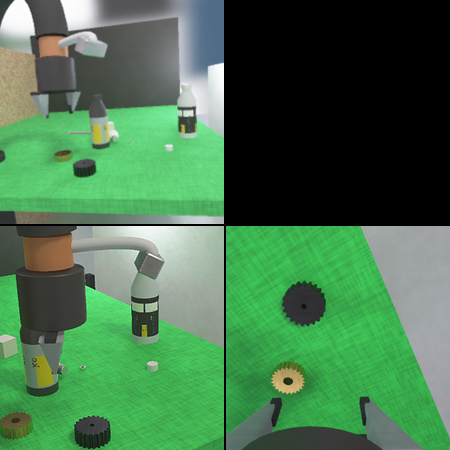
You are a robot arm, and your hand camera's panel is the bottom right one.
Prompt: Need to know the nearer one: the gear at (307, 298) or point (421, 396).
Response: The gear at (307, 298).

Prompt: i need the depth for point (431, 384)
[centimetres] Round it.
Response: Roughly 133 cm.

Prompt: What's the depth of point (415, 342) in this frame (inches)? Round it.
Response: Roughly 46 in.

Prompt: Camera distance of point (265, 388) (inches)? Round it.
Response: Roughly 12 in.

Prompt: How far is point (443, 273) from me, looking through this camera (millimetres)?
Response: Roughly 994 mm.

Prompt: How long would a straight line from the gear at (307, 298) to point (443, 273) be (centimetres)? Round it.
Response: Roughly 100 cm.

